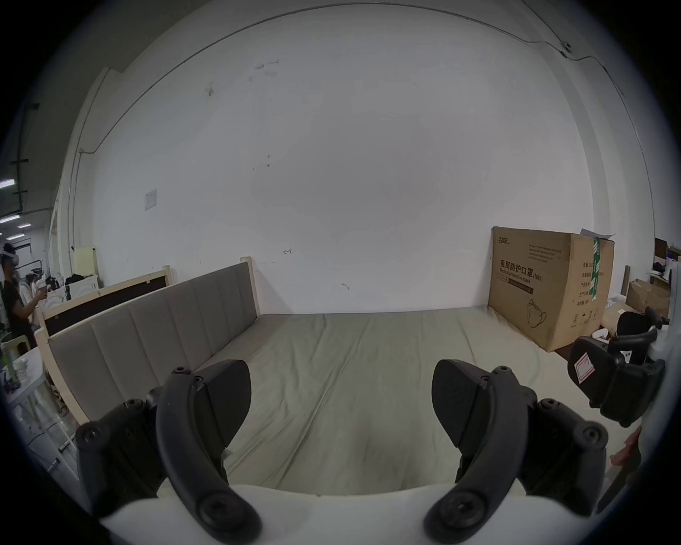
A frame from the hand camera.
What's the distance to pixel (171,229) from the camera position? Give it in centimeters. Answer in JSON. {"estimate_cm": 122.9}
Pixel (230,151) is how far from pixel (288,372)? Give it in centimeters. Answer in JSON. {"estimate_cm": 136.0}
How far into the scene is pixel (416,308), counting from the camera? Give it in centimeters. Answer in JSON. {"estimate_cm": 115.1}
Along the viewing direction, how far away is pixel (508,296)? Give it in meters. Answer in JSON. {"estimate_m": 0.858}
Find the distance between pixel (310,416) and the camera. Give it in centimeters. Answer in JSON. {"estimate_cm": 46.5}
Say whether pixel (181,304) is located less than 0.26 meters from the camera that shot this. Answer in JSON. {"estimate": false}
